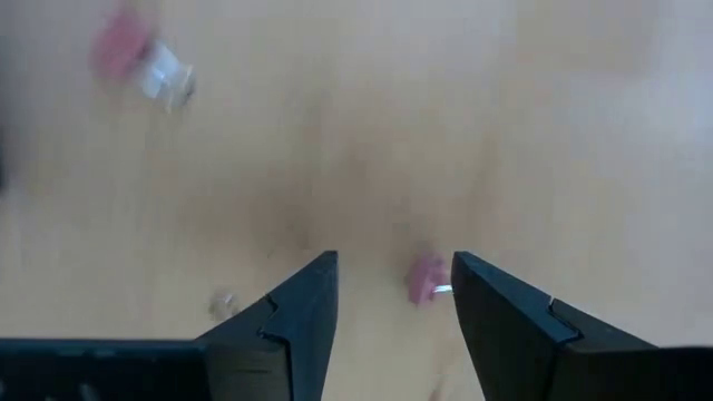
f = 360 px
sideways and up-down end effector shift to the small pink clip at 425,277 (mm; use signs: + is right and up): (+12, -10)
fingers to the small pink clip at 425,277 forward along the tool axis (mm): 10
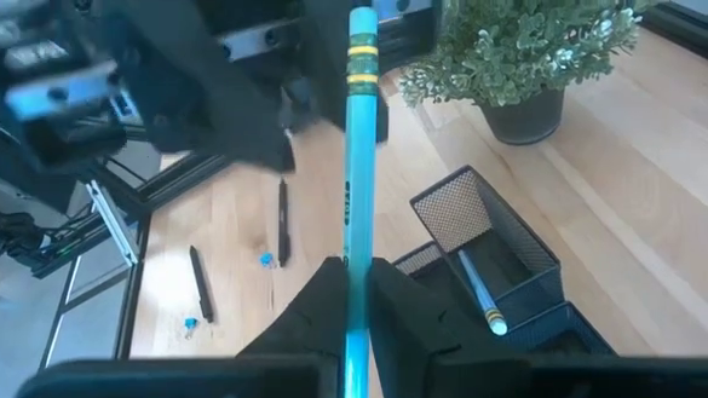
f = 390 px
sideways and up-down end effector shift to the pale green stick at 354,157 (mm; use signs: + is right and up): (-2, +37)
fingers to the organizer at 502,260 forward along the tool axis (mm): 204
